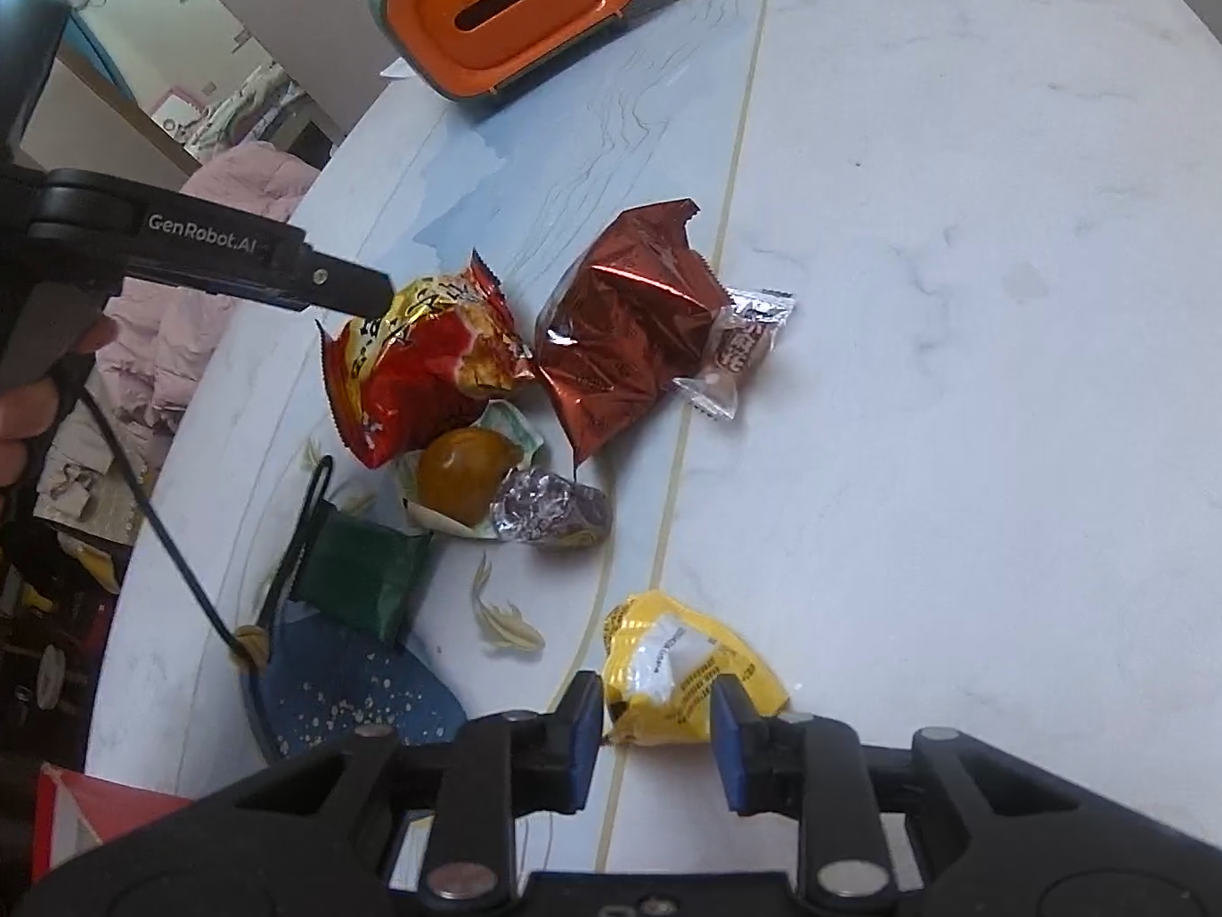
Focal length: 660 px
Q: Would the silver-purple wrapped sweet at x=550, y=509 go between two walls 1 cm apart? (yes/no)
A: no
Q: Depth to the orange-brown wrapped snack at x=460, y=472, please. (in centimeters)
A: It's about 25.6 cm away.
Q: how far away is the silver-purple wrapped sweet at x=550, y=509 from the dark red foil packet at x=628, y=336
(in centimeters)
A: Around 6.8 cm.
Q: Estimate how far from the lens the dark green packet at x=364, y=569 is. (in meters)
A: It's about 0.282 m away.
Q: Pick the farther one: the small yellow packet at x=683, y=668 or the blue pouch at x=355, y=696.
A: The blue pouch is more distant.
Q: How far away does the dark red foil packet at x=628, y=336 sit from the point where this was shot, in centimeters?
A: It's roughly 23.2 cm from the lens.
